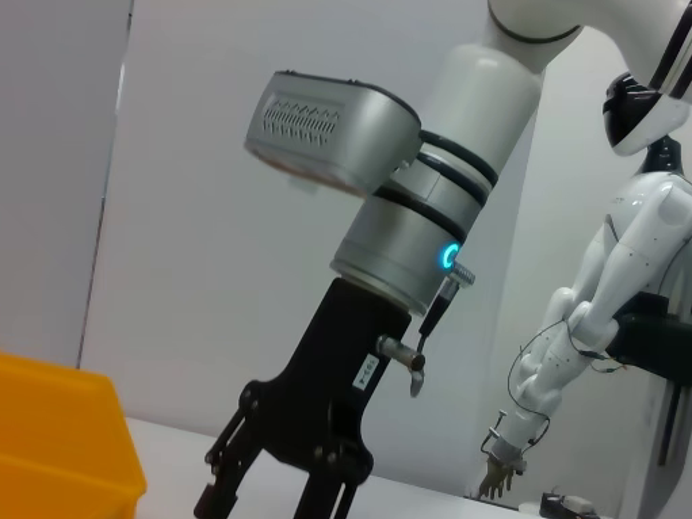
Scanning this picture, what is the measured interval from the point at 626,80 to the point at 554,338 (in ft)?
2.090

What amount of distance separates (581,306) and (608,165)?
0.705 meters

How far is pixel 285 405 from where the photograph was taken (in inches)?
16.95

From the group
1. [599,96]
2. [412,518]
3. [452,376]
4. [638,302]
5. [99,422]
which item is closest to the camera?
[99,422]

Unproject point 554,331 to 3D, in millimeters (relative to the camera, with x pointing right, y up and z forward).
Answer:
(494, -171, 1964)

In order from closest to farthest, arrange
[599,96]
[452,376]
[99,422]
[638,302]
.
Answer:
[99,422] → [452,376] → [638,302] → [599,96]

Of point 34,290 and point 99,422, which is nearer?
point 99,422

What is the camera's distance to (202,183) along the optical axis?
813mm

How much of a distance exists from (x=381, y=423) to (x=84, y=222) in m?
0.349

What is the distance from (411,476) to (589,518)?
1.457m

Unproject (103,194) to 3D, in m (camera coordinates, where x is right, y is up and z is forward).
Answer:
(-0.242, 0.065, 0.826)

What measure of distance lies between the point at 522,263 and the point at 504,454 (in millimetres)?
677

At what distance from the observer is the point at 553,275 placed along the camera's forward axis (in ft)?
8.126

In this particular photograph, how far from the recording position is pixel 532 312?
8.165ft

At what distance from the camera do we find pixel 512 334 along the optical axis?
8.199 feet

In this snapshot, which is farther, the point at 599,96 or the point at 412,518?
the point at 599,96

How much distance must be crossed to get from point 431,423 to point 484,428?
1457mm

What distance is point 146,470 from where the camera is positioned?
0.685 m

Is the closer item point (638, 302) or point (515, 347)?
point (638, 302)

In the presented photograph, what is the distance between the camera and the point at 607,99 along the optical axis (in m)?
2.045

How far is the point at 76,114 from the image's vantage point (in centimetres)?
75.8

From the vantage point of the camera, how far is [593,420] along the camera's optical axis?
98.16 inches

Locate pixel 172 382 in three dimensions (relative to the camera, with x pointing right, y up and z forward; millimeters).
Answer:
(-174, -124, 824)
